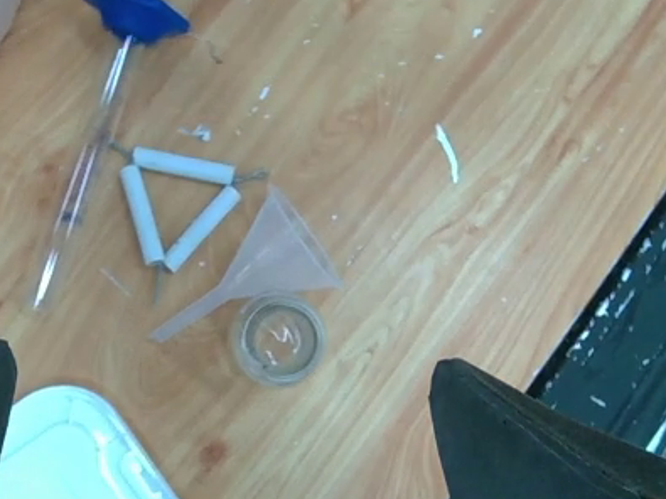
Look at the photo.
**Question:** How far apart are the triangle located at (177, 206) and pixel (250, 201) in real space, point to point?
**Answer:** 3.9 centimeters

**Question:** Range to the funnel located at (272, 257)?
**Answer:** 38.3 centimeters

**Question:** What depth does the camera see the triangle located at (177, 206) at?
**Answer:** 38.8 centimeters

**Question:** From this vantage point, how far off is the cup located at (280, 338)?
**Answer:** 38.7 centimeters

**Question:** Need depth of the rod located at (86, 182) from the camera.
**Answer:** 38.0 centimeters

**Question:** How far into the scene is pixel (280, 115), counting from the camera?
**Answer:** 40.4 centimeters

